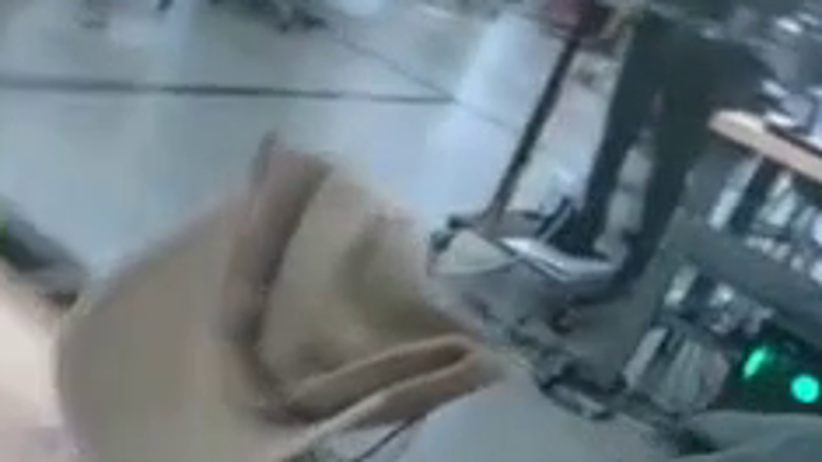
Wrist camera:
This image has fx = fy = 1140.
If this photo were cropped to just its left half, would most of the hat survive the crop? -> Yes.
To move the hat closer to the middle of the picture, which way would it have to go, left or right? -> Right.
